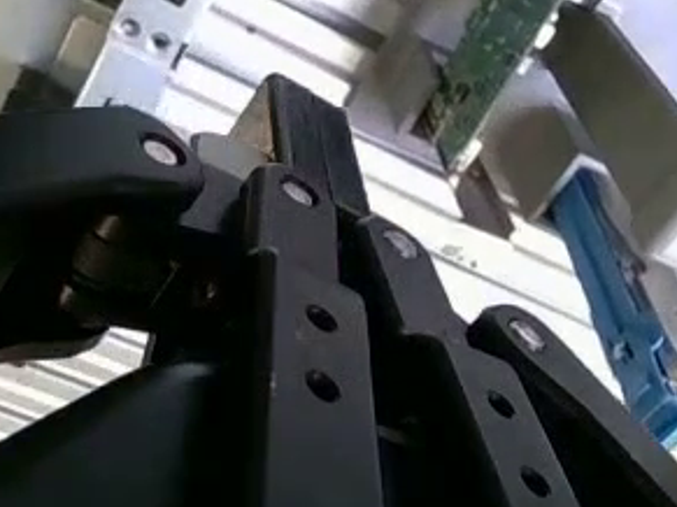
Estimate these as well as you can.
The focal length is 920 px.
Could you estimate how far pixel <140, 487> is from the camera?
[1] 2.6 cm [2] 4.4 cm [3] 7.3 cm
3
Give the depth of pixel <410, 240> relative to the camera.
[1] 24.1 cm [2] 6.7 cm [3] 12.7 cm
3
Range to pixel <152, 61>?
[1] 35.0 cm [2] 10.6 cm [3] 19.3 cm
3
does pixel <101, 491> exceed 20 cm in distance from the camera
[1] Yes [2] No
2
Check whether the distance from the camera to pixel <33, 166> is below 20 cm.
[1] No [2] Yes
2
